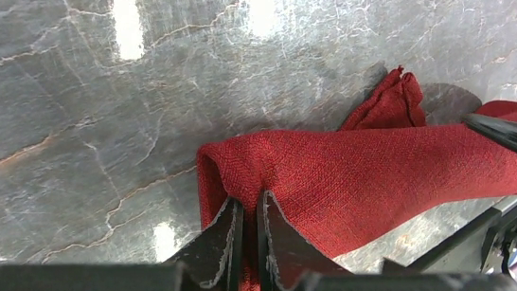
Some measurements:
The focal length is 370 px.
Distance, please: fingertips to the red cloth @ <349, 184>. Give it in inches. Round it. Use a full sentence. -> Measured from the fingertips, the red cloth @ <349, 184> is 2 inches away.
